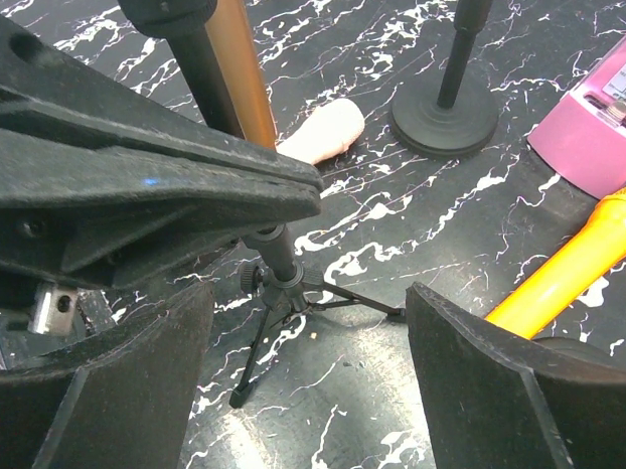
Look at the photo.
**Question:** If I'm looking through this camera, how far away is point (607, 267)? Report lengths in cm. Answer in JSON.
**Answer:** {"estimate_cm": 30.3}

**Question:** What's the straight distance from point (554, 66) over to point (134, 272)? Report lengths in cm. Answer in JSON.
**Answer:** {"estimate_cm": 48.1}

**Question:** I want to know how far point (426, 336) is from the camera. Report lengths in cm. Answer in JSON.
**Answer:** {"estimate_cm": 12.2}

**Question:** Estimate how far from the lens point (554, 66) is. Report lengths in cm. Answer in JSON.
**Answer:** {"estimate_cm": 43.1}

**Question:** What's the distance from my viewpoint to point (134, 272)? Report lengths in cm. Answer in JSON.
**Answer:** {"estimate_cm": 13.7}

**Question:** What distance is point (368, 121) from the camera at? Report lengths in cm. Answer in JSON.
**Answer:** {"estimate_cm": 41.9}

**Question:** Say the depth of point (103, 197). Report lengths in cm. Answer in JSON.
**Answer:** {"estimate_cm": 9.1}

